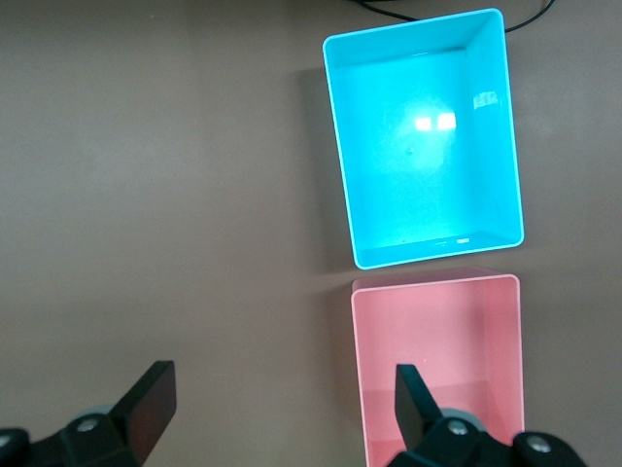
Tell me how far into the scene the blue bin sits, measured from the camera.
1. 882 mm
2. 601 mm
2.
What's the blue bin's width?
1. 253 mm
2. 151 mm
1.
